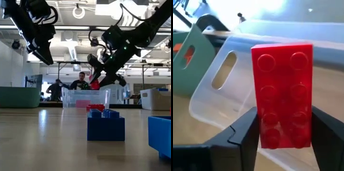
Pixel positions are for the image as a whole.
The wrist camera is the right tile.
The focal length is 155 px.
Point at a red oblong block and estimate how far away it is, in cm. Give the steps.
Pixel: (281, 95)
Opposite edges: (281, 44), (284, 148)
Span in the image = √((284 - 281)² + (148 - 44)²) = 104 px
Actual span ≈ 6.1 cm
Distance = focal length · actual span / span in the image = 155 · 6.1 / 104 = 9.1 cm
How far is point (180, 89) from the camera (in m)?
0.273
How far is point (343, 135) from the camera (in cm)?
6.4
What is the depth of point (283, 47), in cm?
8.0
